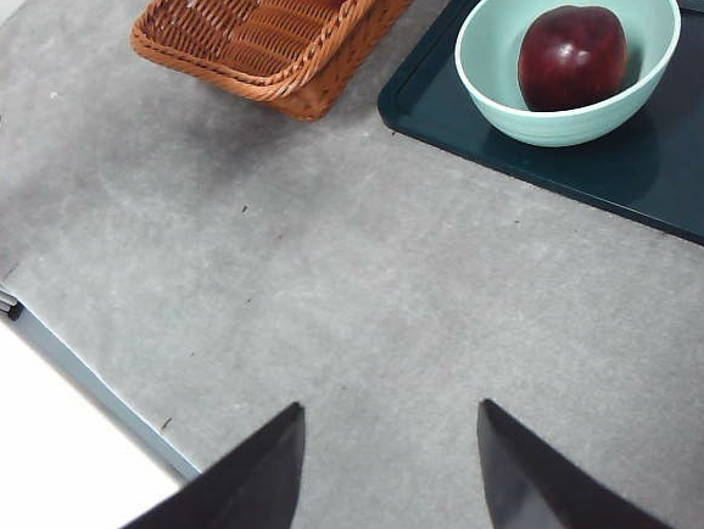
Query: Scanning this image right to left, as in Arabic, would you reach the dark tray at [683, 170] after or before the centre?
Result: before
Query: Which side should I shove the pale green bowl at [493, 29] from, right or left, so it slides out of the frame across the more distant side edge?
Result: right
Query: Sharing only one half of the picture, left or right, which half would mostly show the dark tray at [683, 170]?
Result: right
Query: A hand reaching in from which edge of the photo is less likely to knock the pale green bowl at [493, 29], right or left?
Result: left
